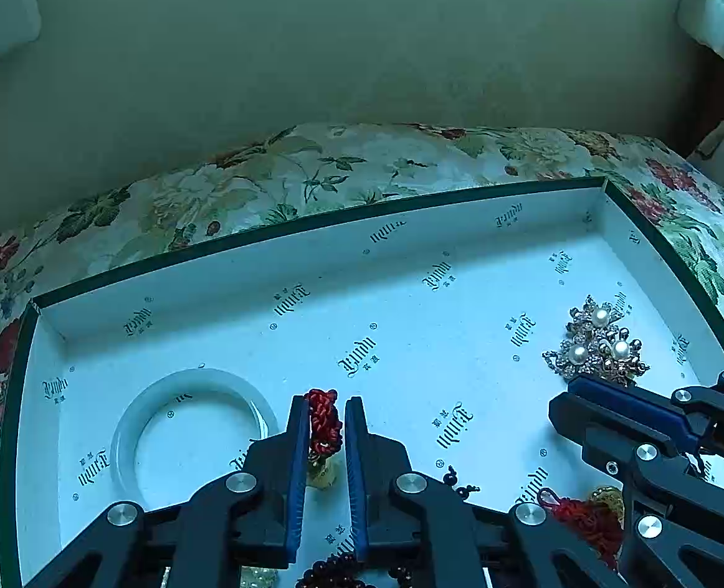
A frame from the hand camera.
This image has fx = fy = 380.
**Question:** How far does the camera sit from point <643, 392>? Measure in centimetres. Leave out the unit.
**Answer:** 10.7

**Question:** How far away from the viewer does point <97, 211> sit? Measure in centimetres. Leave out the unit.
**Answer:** 25.7

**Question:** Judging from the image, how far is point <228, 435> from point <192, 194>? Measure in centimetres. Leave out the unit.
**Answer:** 18.8

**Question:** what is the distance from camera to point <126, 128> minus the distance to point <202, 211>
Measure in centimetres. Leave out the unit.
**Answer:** 5.2

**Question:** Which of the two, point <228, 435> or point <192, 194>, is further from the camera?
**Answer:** point <192, 194>

